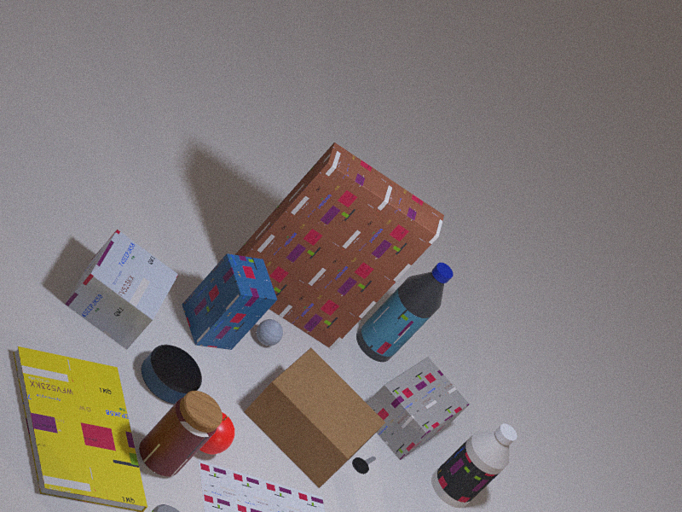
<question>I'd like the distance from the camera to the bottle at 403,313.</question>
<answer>4.55 meters</answer>
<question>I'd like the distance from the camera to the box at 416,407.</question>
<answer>4.48 meters</answer>
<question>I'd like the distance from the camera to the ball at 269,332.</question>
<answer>4.46 meters</answer>
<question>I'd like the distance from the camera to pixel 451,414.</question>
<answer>4.52 meters</answer>
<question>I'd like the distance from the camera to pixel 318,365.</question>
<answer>4.40 meters</answer>
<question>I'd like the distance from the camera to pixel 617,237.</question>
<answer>5.21 meters</answer>
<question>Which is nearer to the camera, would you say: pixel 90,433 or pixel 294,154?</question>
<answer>Pixel 90,433</answer>
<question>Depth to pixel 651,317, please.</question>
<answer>5.12 meters</answer>
